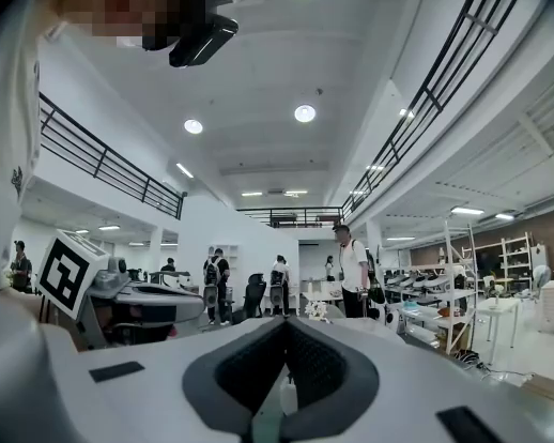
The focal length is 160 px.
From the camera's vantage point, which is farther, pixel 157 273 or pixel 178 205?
pixel 178 205

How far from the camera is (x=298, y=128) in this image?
504.4 cm

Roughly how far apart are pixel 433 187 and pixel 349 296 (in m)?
2.478

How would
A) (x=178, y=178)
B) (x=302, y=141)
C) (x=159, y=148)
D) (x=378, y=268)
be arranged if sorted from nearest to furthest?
(x=378, y=268) → (x=159, y=148) → (x=302, y=141) → (x=178, y=178)

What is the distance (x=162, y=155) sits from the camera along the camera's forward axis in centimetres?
446.8

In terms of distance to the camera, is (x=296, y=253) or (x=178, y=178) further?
(x=178, y=178)

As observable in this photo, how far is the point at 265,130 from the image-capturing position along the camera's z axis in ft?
16.927

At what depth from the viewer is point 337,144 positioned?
5376 mm

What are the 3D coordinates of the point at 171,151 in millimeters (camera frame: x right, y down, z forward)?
(-3590, -2434, 4875)

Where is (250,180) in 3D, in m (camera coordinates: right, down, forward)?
(-1.286, -2.016, 7.816)

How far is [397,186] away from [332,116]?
11.269ft

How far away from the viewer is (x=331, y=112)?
14.247 ft

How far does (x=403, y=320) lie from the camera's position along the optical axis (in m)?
1.889

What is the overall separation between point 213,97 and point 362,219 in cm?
527.8

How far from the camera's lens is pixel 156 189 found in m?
4.103

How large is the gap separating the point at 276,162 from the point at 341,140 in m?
2.784

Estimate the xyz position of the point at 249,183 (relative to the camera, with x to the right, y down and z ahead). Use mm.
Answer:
(-1384, -1925, 8101)

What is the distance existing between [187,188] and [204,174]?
5.159 ft

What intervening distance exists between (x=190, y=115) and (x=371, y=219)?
5.887 metres

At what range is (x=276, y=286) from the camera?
12.151 ft

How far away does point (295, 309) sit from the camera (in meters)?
3.826

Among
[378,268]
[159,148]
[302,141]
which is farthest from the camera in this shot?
[302,141]

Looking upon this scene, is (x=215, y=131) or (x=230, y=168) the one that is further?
(x=230, y=168)
